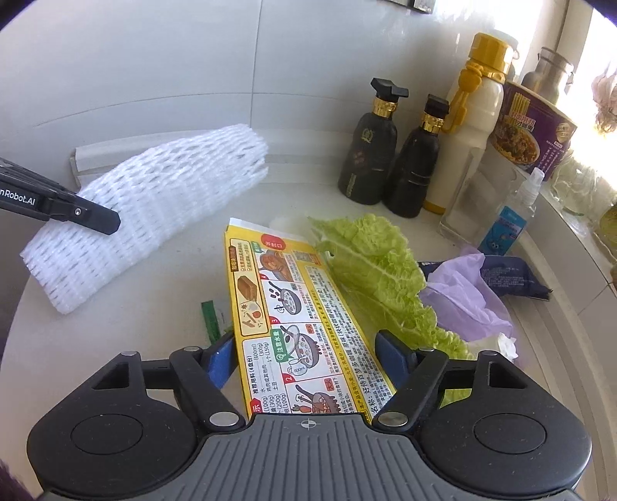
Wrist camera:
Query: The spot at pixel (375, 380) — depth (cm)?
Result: 11.4cm.
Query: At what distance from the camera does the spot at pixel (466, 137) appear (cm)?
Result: 27.4cm.
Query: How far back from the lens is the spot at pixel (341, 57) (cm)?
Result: 26.8cm.
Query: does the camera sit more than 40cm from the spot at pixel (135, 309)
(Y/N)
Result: N.
